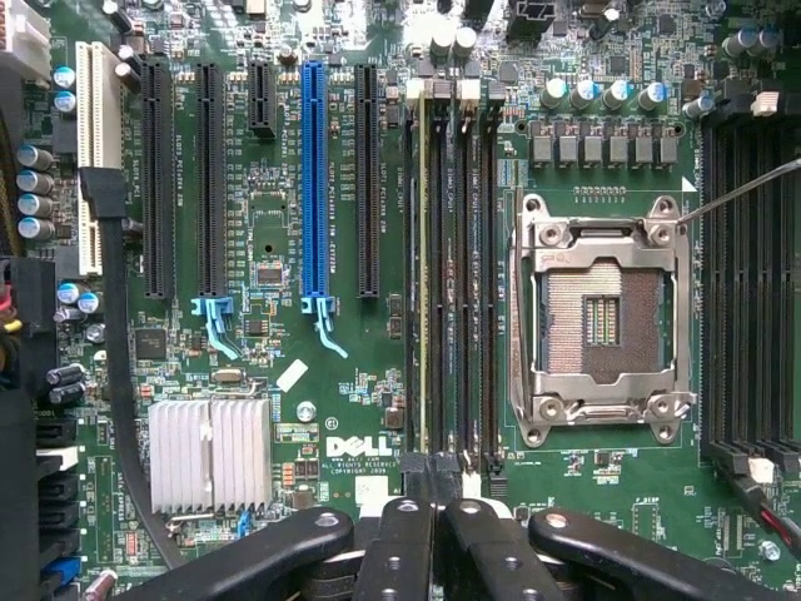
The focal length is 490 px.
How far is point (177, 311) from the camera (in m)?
0.196
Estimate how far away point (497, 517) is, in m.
0.103
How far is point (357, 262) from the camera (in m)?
0.198
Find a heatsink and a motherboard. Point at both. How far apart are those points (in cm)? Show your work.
Heatsink: pixel (209, 445), depth ≈ 18.9 cm
Motherboard: pixel (407, 234), depth ≈ 19.8 cm
Offset in the image plane ≈ 11.2 cm
Depth offset = 19.8 − 18.9 = 0.9 cm
Distance = √(offset in the image plane² + depth offset²) = √(11.2² + 0.9²) = 11.2 cm
